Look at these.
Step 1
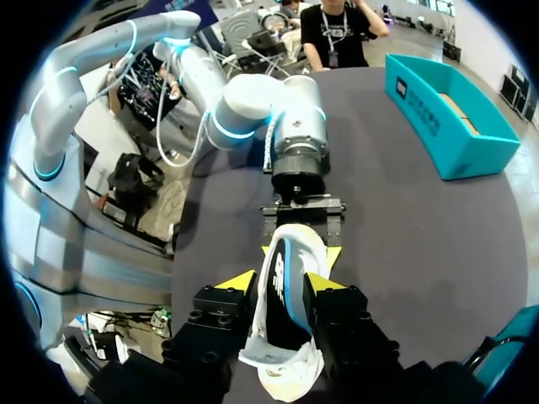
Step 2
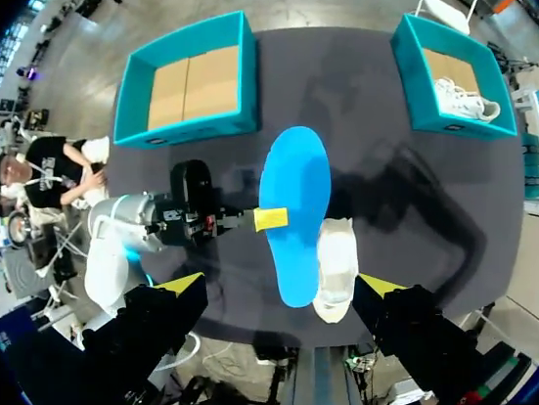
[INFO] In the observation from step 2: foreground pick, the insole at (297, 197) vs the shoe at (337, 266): the insole
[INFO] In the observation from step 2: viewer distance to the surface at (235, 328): 562 mm
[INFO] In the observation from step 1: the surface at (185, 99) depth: 1042 mm
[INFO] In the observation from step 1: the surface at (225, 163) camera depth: 457 mm
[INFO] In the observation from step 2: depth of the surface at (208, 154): 521 mm
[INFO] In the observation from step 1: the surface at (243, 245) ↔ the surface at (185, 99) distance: 1332 mm
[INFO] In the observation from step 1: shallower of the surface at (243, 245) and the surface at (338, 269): the surface at (338, 269)
